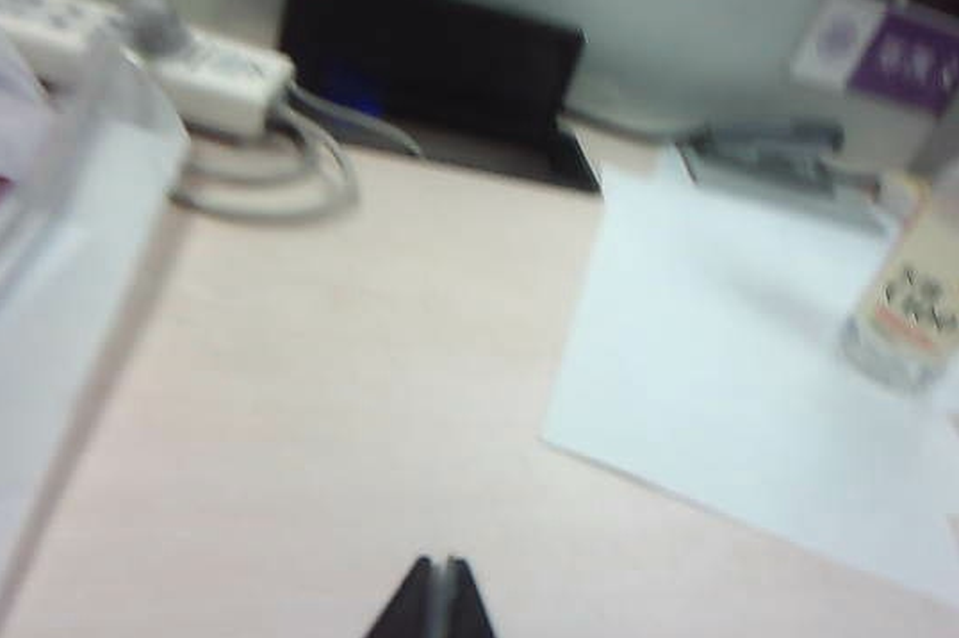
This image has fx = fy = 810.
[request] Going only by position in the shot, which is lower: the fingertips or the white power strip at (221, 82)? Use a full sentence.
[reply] In the shot, the fingertips appear lower than the white power strip at (221, 82).
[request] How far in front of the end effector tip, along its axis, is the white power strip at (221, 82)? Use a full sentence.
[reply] The approach depth from the fingertips to the white power strip at (221, 82) is about 38.9 cm.
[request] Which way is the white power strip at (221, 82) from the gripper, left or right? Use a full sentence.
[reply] To line up with the white power strip at (221, 82), the gripper must shift left.
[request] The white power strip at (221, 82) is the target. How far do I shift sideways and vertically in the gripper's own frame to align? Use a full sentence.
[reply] In the end effector's frame, pointing the fingers straight at the white power strip at (221, 82) calls for a shift of 16.6 cm to the left and 6.6 cm down.
